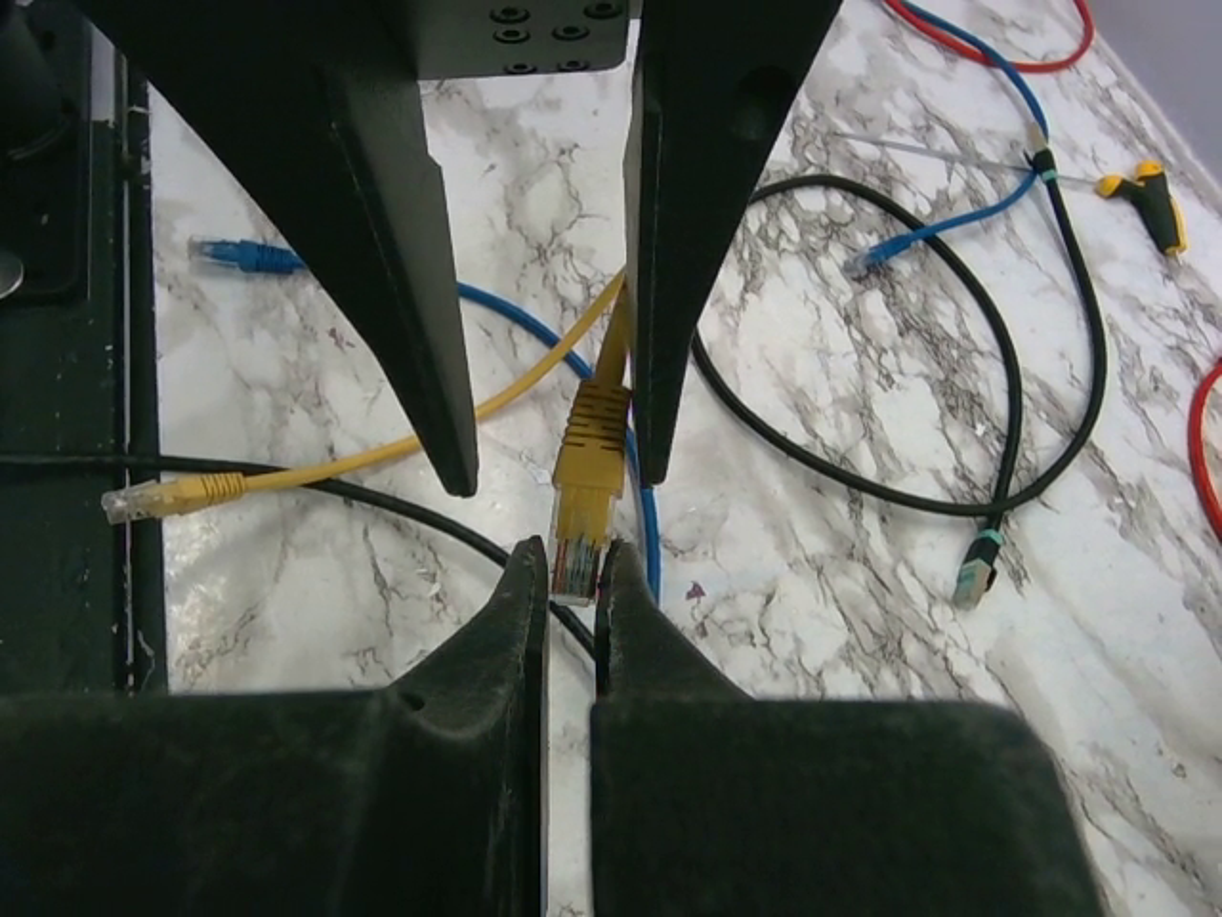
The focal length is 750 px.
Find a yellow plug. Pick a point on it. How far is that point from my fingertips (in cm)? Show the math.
Where the fingertips would meet: at (587, 562), depth ≈ 14.9 cm
Yellow plug: at (592, 459), depth ≈ 14.2 cm
Forward = object depth - fingertip depth = 14.2 - 14.9 = -0.7 cm
Right of the fingertips ≈ 0.1 cm
Down from the fingertips ≈ -2.0 cm
Straight-line distance = √(forward² + right² + down²) = √((-0.7)² + 0.1² + (-2.0)²) = 2.1 cm
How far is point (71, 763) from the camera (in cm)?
3.1
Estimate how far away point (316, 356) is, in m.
0.339
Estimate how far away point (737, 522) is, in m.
0.350
